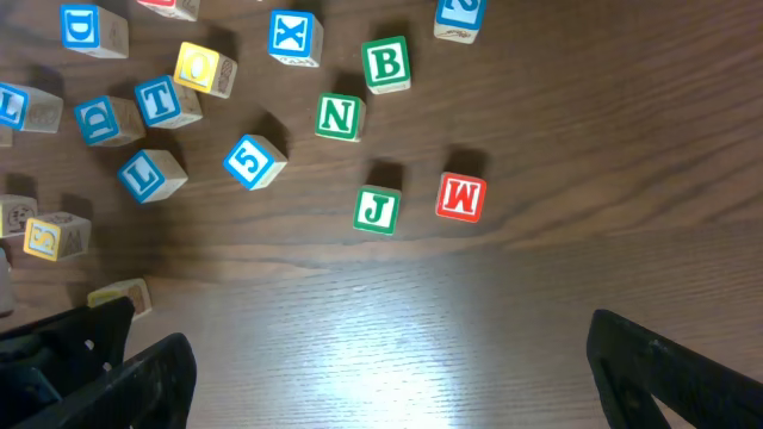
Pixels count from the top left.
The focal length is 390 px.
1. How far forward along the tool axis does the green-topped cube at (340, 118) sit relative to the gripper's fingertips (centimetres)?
20.1 centimetres
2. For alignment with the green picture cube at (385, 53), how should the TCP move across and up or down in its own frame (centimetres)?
right by 0.4 centimetres, then up by 6.1 centimetres
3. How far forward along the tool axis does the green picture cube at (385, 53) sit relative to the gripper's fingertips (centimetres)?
21.1 centimetres
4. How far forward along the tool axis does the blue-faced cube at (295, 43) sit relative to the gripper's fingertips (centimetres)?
21.8 centimetres
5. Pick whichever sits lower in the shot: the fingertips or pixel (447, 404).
pixel (447, 404)
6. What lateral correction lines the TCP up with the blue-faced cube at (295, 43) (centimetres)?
left by 5.8 centimetres
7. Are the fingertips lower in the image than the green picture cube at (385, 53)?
yes
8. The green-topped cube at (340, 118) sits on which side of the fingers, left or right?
left
